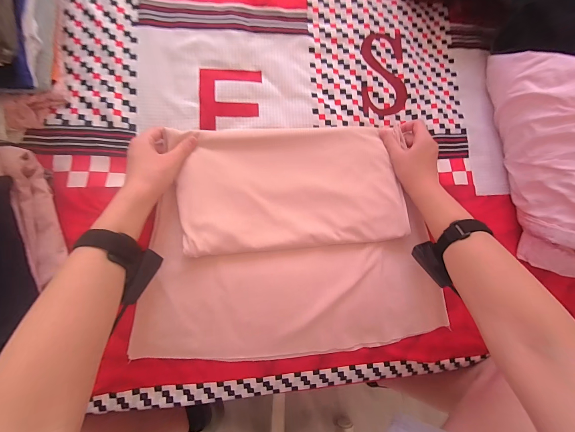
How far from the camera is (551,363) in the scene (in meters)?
0.231

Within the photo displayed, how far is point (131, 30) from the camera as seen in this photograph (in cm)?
44.2

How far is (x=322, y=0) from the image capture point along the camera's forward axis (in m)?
0.500

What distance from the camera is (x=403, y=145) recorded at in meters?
0.475

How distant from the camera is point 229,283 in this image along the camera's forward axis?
408 mm

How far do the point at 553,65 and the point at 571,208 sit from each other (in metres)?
0.225

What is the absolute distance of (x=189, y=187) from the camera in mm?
404

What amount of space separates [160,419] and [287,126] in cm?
65.8

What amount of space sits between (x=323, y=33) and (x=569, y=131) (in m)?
0.426

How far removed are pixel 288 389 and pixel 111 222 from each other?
37.8cm

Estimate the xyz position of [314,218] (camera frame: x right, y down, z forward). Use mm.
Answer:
(44, 4, 424)

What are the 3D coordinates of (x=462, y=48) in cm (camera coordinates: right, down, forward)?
(35.3, -33.8, 53.3)

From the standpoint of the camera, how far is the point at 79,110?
41.6cm

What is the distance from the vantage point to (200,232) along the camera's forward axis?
0.395m

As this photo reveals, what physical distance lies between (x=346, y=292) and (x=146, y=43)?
532mm

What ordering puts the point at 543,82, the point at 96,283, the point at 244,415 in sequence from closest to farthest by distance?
the point at 96,283
the point at 543,82
the point at 244,415

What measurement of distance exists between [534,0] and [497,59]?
0.088 metres

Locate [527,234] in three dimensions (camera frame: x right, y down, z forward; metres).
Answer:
(0.420, 0.032, 0.461)

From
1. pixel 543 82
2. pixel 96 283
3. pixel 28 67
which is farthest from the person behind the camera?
pixel 543 82

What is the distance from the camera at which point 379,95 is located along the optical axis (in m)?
0.495

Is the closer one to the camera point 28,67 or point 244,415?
point 28,67

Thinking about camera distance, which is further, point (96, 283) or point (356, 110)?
point (356, 110)

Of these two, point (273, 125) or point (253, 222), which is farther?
point (273, 125)
